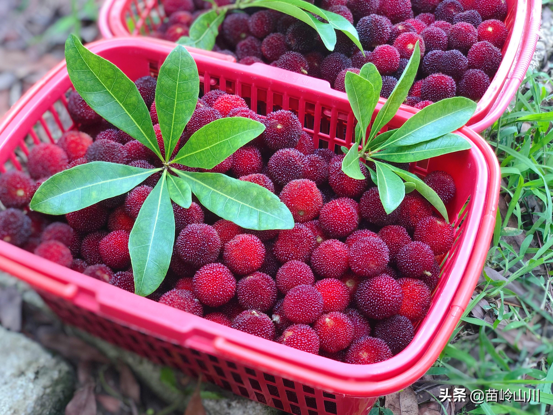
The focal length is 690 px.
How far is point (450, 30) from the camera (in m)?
0.523
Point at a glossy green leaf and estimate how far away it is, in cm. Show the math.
Location: (87, 186)
Endpoints: (30, 202), (160, 168)
Size in the image = sqrt((160 - 30)**2 + (202 - 168)**2) = 134 px
True size ~ 7.7 cm
Distance from the camera = focal length * true size / size in the image = 690 * 7.7 / 134 = 39.6 cm
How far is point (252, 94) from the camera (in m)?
0.487
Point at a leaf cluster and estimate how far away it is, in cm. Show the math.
Location: (172, 179)
Endpoints: (66, 42), (247, 228)
Size in the image = sqrt((247 - 66)**2 + (228 - 42)**2) = 260 px
True size ~ 15.0 cm
Distance from the camera = focal length * true size / size in the image = 690 * 15.0 / 260 = 39.8 cm
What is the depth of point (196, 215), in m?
0.422
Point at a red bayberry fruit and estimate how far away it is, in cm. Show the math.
Location: (379, 297)
Endpoints: (356, 301), (401, 292)
Size in the image = sqrt((401 - 356)**2 + (301 - 292)**2) = 46 px
True size ~ 2.6 cm
Distance from the camera = focal length * true size / size in the image = 690 * 2.6 / 46 = 39.0 cm
